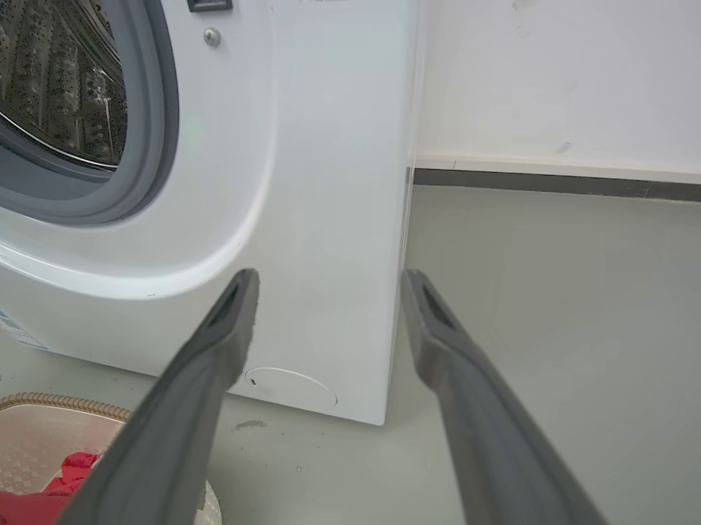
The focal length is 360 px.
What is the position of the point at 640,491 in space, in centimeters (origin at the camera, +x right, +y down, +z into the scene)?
(33.6, 26.6, 42.5)

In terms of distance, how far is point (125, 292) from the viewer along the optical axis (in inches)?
13.92

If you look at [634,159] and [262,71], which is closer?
[262,71]

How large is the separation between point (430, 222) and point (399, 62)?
0.648 m

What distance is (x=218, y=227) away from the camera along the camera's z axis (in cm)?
28.0

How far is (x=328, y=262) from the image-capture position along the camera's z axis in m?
0.259

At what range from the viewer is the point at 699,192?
761 mm

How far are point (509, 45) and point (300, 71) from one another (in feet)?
2.140

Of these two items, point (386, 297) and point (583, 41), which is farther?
point (583, 41)

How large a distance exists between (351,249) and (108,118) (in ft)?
1.786

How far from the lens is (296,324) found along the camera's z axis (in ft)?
1.067

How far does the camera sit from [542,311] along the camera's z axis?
610 millimetres

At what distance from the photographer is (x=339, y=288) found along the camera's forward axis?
27.8 cm

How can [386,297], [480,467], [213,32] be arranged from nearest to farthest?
[480,467], [213,32], [386,297]

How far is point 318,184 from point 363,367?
216mm

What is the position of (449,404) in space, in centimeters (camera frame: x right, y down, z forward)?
(2.1, 3.0, 7.9)

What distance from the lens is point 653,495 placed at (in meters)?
0.422

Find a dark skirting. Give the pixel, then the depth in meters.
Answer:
(572, 184), 0.805 meters
